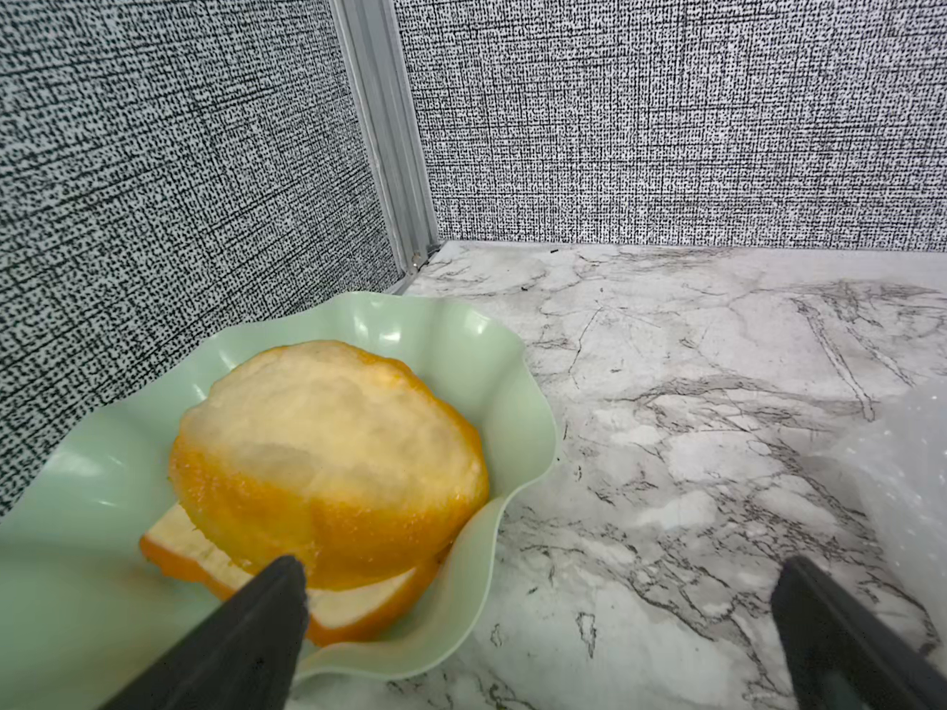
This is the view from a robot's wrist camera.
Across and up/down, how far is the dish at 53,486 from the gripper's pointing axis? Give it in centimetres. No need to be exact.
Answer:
left 21 centimetres; down 7 centimetres
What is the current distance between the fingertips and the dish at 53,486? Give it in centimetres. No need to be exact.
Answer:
approx 23 centimetres
